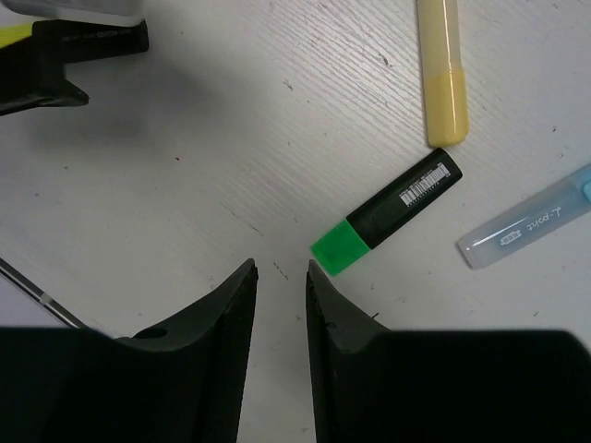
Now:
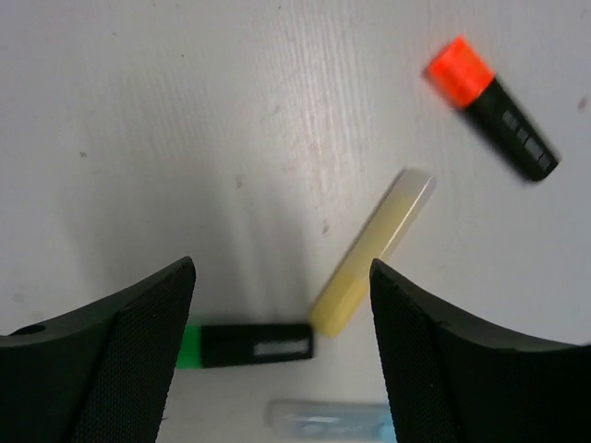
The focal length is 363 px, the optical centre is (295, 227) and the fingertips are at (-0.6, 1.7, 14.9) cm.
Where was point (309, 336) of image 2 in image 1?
[444, 155]
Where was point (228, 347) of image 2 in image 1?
[379, 214]
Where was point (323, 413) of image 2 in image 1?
[513, 220]
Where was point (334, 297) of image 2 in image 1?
[437, 105]
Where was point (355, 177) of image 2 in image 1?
out of view
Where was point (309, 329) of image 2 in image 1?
[439, 150]
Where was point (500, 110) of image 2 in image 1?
out of view
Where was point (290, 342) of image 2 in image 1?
[429, 174]
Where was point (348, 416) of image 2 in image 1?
[540, 205]
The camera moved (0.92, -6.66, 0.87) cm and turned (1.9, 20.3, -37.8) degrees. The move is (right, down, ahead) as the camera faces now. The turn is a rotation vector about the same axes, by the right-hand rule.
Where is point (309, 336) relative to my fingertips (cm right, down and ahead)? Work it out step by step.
Match in image 1: (444, 155)
Lens distortion: small
Corrected for the turn = (444, 155) rotated by (-1.9, -20.3, 37.8) degrees = (324, 230)
Shift in y = 230 - 336 = -106 px
Pixels from centre = 230 - 227 = 3 px
Depth = (focal length * move down - pixels from centre * move ahead) / shift = (363 * (-6.66) - 3 * 0.87) / (-106) = (-2417.58 - 2.61) / (-106) = -2420.19 / (-106) = 22.8 cm
Right of the camera = (x - centre x) * depth / focal length = (309 - 295) * 22.8 / 363 = 0.9 cm
Down from the camera = (y - centre y) * depth / focal length = (336 - 227) * 22.8 / 363 = 6.8 cm
Offset = (right, down, depth) - fingertips = (0.9, 6.8, 22.8) - (-0.6, 1.7, 14.9) = (1.5, 5.1, 7.9) cm
Between the fingers? no
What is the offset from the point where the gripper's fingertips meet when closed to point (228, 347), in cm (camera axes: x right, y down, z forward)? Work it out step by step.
Match in image 1: (379, 214)
Lens distortion: small
Corrected for the turn = (379, 214) rotated by (-1.9, -20.3, 37.8) degrees = (244, 238)
Shift in y = 238 - 347 = -109 px
Pixels from centre = 238 - 227 = 11 px
Depth = (focal length * move down - pixels from centre * move ahead) / shift = (363 * (-6.66) - 11 * 0.87) / (-109) = (-2417.58 - 9.57) / (-109) = -2427.15 / (-109) = 22.3 cm
Right of the camera = (x - centre x) * depth / focal length = (228 - 295) * 22.3 / 363 = -4.1 cm
Down from the camera = (y - centre y) * depth / focal length = (347 - 227) * 22.3 / 363 = 7.4 cm
Offset = (right, down, depth) - fingertips = (-4.1, 7.4, 22.3) - (-0.6, 1.7, 14.9) = (-3.5, 5.7, 7.4) cm
Between the fingers? no
